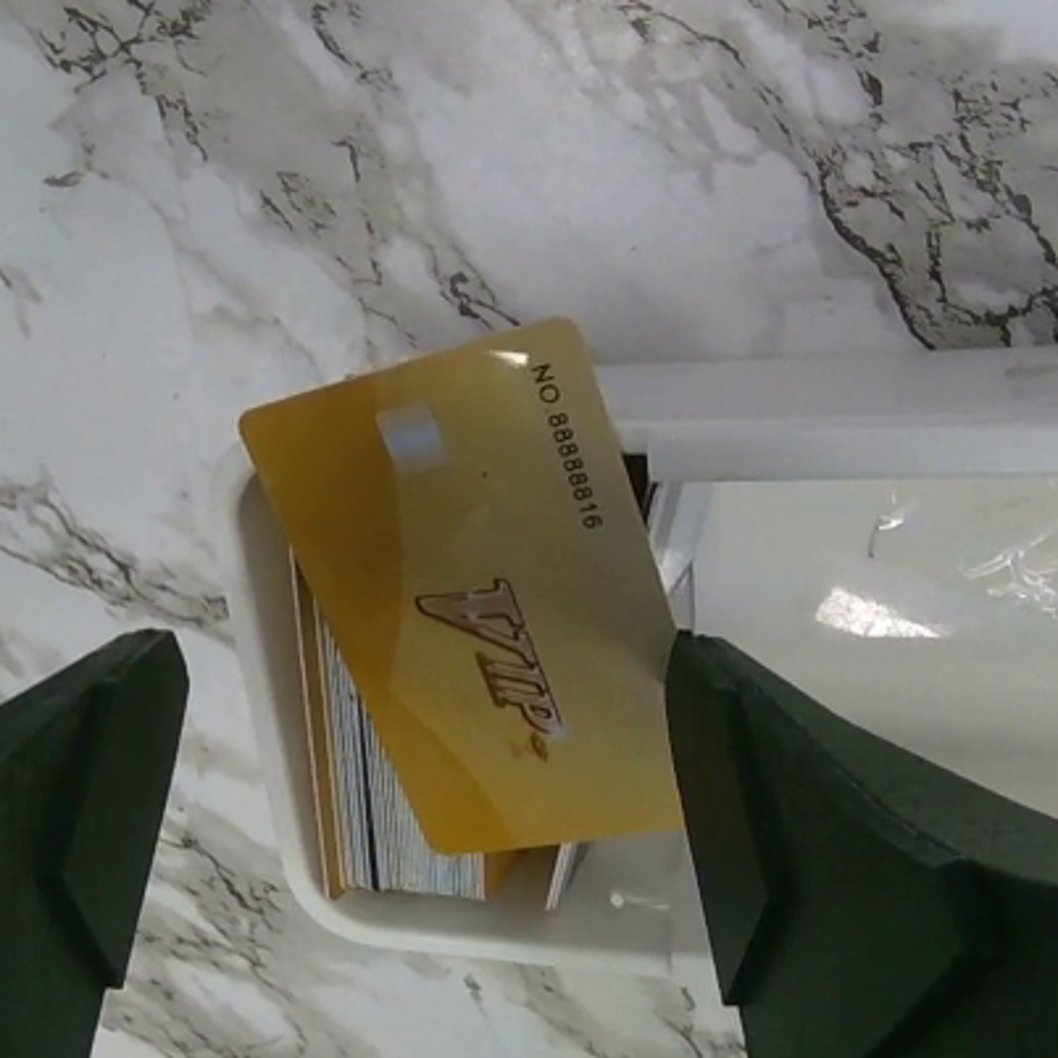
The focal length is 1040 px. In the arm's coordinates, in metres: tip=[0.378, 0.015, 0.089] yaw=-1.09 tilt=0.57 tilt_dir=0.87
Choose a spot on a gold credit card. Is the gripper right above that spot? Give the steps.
Gold credit card: at (461, 582)
Spot straight below the gripper: (443, 626)
Gap right in the image ≈ 0.003 m
Gap up in the image ≈ 0.008 m
Image right, in the arm's axes = (cos(yaw), sin(yaw)) = (cos(-1.09), sin(-1.09)) = (0.462, -0.887)
Image up, in the arm's axes = (-sin(yaw), cos(yaw)) = (0.887, 0.462)
Move = gap right × image right + gap up × image up = 0.003 × (0.462, -0.887) + 0.008 × (0.887, 0.462) = (0.008, 0.001) m
Goal = tip + move = (0.378, 0.015) + (0.008, 0.001) = (0.386, 0.016) m
Length of the move = √(0.008² + 0.001²) = 0.008 m
Lined up (within 0.02 m)? 0.008 < 0.02, so yes
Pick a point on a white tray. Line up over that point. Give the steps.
White tray: at (935, 414)
Spot straight below the gripper: (443, 626)
Gap right in the image ≈ 0.065 m
Gap up in the image ≈ 0.037 m
Image right, in the arm's axes = (cos(yaw), sin(yaw)) = (cos(-1.09), sin(-1.09)) = (0.462, -0.887)
Image up, in the arm's axes = (-sin(yaw), cos(yaw)) = (0.887, 0.462)
Move = gap right × image right + gap up × image up = 0.065 × (0.462, -0.887) + 0.037 × (0.887, 0.462) = (0.063, -0.041) m
Goal = tip + move = (0.378, 0.015) + (0.063, -0.041) = (0.441, -0.026) m
Length of the move = √(0.063² + (-0.041)²) = 0.075 m
Lined up already (within 0.02 m)? 0.075 ≥ 0.02, so no
